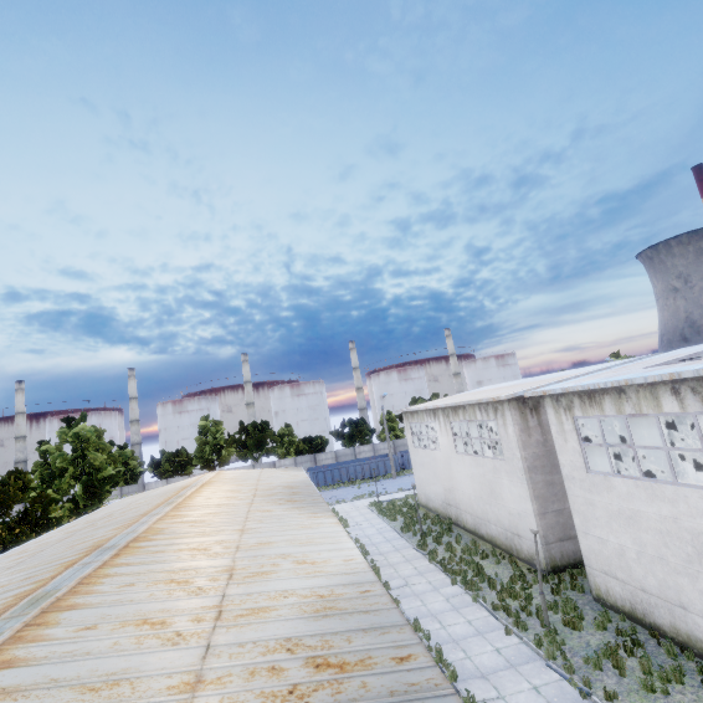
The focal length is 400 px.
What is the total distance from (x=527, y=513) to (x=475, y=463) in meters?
4.60

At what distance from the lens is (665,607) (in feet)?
42.3

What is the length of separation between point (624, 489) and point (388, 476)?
37.8 meters

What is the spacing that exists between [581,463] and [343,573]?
11.2 metres

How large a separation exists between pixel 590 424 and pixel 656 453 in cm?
313

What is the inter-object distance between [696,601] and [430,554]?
11793 mm

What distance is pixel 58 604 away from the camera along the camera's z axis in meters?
7.21

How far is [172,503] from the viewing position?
17.1 meters

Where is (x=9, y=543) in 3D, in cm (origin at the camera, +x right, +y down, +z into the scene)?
(-1837, 1038, 2057)

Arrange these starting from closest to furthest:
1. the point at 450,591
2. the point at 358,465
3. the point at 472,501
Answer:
the point at 450,591 → the point at 472,501 → the point at 358,465

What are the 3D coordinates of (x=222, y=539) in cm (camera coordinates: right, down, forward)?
(-369, 541, 1124)

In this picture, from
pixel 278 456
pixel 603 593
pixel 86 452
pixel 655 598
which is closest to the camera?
pixel 655 598

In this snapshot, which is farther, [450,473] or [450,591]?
[450,473]

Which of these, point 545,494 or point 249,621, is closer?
point 249,621

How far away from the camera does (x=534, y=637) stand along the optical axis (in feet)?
44.6

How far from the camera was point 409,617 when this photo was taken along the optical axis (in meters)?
16.1

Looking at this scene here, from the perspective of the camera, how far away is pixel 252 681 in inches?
195

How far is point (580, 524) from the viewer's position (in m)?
15.9

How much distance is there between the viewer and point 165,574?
8.62 m

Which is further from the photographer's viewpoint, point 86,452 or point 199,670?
point 86,452

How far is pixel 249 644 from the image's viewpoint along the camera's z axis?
5.80 meters

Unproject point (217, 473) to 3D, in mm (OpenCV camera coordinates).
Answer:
(-9511, 8783, 27818)

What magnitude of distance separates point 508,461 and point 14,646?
19.3 meters
